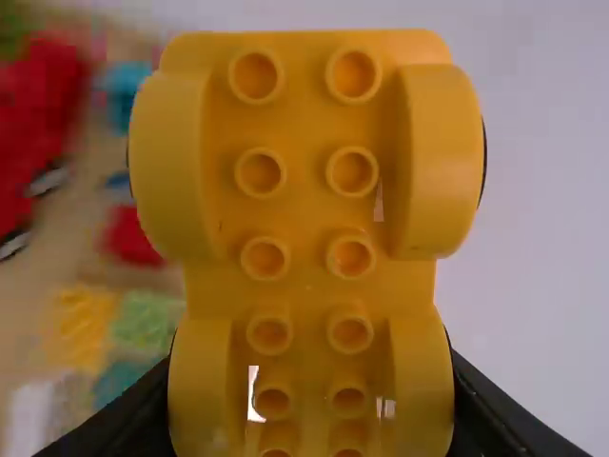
How far off is point (12, 319) from whoever took this picture (metres)?
=> 0.23 meters
Less than 0.63 meters from the camera: is that where point (560, 328) is?
=> yes
What depth does the camera see point (262, 372) at (metres)?
=> 0.08 meters
How far off is point (473, 80) from whoever took this picture (metres)?
=> 0.26 meters
Point (175, 186) is how far from point (46, 55) (metres)?
=> 0.19 meters
Find the real distance, not the image one, between point (89, 155) and point (560, 328). Report lengths in metres.
=> 0.35 meters
